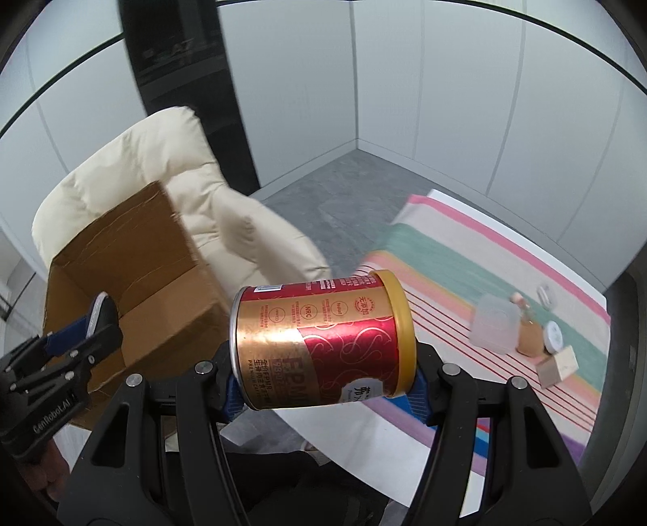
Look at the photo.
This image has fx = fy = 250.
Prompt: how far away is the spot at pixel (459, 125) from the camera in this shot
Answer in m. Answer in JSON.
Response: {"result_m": 0.963}

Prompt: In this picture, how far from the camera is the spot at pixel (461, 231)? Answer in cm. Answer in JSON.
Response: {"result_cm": 44.5}

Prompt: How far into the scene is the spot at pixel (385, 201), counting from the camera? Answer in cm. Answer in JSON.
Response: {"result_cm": 121.9}

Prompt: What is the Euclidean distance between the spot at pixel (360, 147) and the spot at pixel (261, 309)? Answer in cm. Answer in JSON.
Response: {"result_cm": 168.4}

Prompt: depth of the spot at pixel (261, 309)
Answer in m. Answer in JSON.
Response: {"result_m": 0.087}

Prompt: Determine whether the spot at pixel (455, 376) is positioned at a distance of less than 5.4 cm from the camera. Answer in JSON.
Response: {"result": false}

